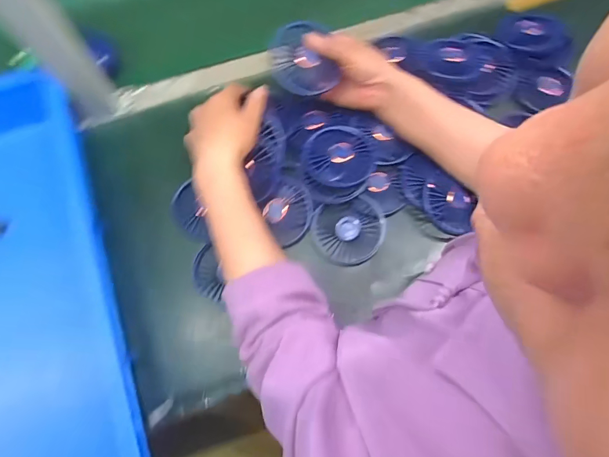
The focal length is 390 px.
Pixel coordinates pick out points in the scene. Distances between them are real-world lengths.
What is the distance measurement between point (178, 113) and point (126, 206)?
5.71 inches

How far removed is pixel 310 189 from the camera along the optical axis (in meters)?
0.482

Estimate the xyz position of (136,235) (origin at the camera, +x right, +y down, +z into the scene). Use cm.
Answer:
(-22.3, 1.0, 51.5)

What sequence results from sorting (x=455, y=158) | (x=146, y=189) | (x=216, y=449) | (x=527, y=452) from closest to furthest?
1. (x=527, y=452)
2. (x=455, y=158)
3. (x=146, y=189)
4. (x=216, y=449)

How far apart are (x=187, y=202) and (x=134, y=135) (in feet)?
0.394

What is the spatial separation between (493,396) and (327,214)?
1.074ft

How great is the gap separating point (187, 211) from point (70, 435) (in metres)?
0.336

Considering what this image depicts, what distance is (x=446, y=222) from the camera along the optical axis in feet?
1.583

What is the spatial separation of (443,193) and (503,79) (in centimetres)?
19.8

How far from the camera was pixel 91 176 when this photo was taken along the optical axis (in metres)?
0.502

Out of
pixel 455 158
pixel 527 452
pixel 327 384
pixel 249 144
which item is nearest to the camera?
pixel 527 452

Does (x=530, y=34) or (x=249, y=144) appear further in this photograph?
(x=530, y=34)

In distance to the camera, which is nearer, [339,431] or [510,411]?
[510,411]

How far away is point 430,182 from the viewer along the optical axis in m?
0.497

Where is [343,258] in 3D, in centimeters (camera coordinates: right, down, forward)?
(4.8, 3.8, 48.0)

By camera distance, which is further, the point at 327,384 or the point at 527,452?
the point at 327,384

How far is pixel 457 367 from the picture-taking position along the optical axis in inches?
8.39

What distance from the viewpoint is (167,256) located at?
20.61 inches

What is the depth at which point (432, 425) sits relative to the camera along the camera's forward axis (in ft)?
0.621

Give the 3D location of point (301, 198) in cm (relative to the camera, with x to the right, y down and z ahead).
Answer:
(-0.3, -3.7, 48.3)

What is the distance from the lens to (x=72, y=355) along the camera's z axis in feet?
1.884

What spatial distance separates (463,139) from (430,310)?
0.264m

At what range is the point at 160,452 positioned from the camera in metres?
0.652
